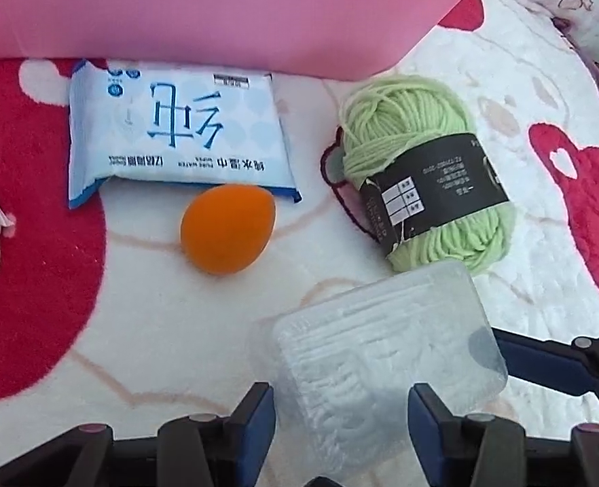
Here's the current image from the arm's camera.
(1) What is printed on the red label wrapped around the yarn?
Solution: The label around the yarn is black, not red, and it has pale printed text and a small white grid on it.
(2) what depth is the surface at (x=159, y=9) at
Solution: approximately 23.8 centimeters
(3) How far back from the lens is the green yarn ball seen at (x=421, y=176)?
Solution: approximately 25.1 centimeters
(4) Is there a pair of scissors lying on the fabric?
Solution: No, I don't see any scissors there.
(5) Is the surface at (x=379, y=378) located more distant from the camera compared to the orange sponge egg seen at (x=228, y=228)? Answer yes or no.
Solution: no
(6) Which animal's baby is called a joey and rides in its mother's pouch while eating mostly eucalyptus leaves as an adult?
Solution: The koala
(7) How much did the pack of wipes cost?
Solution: I can't tell what the wipes cost from the photo.
